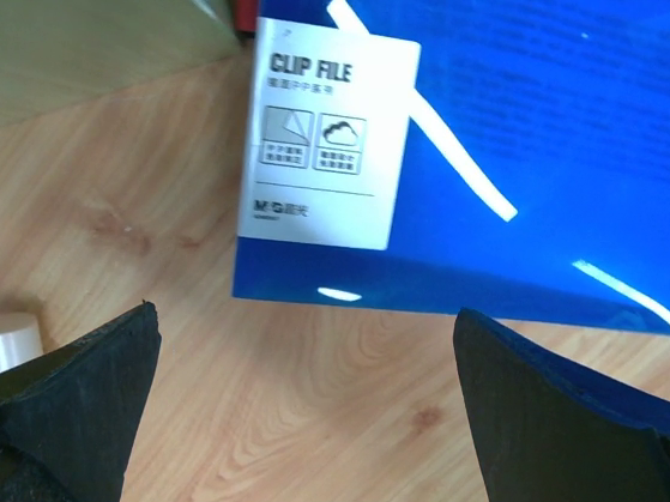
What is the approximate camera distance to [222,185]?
216mm

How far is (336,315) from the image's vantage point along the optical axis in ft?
0.777

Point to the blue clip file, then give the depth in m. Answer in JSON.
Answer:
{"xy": [561, 144], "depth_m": 0.192}

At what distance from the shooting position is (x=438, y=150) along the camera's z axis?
0.184 metres

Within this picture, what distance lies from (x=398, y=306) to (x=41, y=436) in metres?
0.136

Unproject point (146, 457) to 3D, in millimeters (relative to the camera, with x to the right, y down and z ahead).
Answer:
(-93, 102, 250)

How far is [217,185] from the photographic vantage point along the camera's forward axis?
0.708 ft

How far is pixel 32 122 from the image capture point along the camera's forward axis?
7.95 inches

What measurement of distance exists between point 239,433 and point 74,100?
0.166 metres

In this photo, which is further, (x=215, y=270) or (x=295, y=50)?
(x=215, y=270)

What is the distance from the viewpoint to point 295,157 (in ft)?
0.567

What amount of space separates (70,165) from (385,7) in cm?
13.9

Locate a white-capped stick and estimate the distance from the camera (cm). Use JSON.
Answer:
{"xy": [6, 338], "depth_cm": 20.1}

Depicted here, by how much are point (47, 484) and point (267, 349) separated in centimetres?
15.7

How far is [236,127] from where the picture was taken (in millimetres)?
210

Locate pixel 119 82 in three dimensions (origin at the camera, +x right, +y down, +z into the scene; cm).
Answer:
(-7.9, -6.2, 18.6)

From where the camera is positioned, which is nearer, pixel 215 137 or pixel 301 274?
pixel 301 274

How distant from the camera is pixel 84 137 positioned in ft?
0.675
